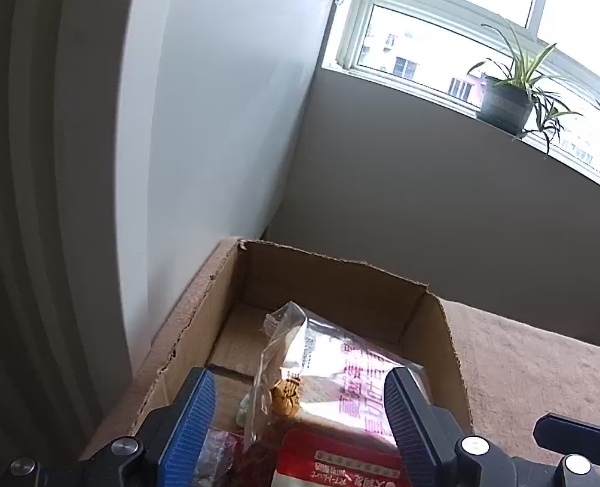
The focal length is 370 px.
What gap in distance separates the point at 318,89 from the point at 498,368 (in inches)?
25.01

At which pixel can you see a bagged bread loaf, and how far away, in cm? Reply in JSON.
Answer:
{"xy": [343, 372], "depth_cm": 18.2}

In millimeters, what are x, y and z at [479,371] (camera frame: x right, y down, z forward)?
(171, 118, 304)

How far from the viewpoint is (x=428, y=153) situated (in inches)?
29.59

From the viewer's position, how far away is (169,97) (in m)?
0.190

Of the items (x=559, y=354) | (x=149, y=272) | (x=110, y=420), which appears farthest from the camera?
(x=559, y=354)

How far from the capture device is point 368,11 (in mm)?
1239

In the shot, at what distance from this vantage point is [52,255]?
179 mm

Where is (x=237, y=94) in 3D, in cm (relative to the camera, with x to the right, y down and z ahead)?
(-5.6, -13.6, 31.0)

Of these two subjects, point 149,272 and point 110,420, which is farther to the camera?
point 149,272

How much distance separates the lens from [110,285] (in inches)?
7.09

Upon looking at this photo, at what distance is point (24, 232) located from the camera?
0.177 meters

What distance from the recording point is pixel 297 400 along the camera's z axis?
15.7 cm

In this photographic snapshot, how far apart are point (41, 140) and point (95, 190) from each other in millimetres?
43

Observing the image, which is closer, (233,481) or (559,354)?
(233,481)

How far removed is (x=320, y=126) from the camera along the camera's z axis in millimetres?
769

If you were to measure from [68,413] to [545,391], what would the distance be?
489 mm

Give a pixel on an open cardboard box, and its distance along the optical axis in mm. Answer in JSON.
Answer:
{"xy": [449, 355], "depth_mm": 229}

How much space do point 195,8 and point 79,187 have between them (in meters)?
0.120
